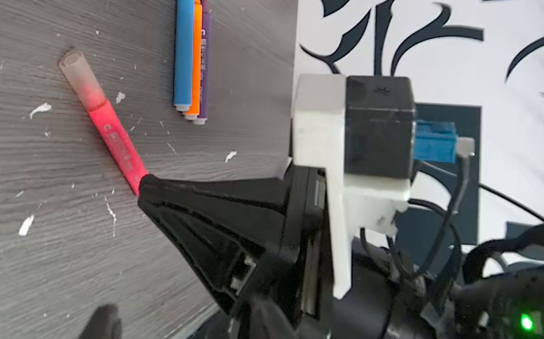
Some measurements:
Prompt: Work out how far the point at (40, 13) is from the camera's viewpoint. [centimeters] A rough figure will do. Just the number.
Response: 21

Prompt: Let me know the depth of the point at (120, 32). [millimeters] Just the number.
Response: 285

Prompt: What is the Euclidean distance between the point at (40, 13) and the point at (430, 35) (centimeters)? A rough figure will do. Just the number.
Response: 71

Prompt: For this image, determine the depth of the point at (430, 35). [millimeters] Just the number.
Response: 791

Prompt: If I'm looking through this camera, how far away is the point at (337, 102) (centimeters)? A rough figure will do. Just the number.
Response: 17

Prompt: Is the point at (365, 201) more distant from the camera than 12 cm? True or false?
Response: true

